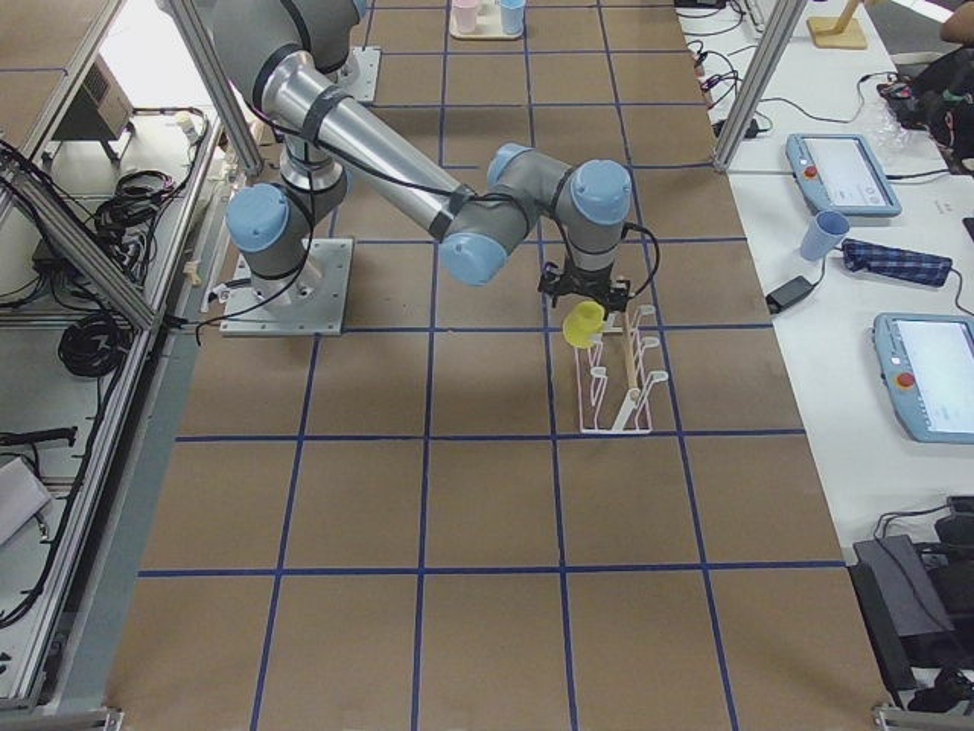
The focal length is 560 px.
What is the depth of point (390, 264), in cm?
126.7
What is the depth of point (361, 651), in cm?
88.8
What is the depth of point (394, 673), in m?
0.87
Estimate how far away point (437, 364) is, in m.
1.14
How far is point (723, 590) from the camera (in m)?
0.93
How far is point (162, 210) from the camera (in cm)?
222.2
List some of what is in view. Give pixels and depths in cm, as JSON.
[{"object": "aluminium frame post", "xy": [779, 41], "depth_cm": 111.3}, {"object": "black power adapter", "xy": [795, 288], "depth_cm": 129.6}, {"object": "blue cup on desk", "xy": [825, 230], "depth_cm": 129.4}, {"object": "wooden stand on desk", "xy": [842, 32], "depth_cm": 179.6}]
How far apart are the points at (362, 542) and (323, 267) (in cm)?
59.2
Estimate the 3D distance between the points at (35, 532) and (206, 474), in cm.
101.9
